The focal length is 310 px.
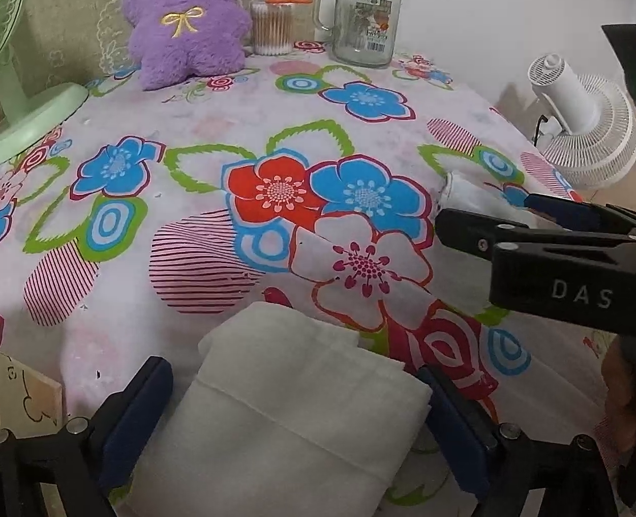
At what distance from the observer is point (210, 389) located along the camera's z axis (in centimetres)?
9.1

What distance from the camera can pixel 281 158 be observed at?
0.629 feet

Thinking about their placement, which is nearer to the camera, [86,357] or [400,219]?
[86,357]

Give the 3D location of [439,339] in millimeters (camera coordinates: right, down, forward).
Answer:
(53, 34, 125)

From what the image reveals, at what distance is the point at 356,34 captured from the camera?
0.291 m

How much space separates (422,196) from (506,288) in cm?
10.7

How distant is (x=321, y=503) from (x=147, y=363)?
0.251ft

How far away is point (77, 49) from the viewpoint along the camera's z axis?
275mm

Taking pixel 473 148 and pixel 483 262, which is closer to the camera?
pixel 483 262

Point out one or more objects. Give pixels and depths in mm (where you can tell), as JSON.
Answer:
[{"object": "purple plush toy", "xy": [186, 21], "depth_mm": 232}, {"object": "flowered tablecloth", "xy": [197, 250], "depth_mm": 143}, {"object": "white fan", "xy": [583, 123]}, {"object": "folded white cloth", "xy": [288, 428], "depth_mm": 85}, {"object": "cotton swab tub", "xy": [273, 29], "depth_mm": 309}, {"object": "roll", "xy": [466, 192], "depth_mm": 154}]

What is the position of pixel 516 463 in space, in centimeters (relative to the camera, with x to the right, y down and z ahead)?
(5.1, 4.9, 5.3)

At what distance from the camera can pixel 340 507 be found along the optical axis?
72 mm

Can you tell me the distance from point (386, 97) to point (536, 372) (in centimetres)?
25.9

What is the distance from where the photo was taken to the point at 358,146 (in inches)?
8.14

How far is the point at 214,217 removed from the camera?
0.157 metres

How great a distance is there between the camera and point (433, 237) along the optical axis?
0.160 meters

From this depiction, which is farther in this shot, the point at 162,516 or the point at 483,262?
the point at 483,262
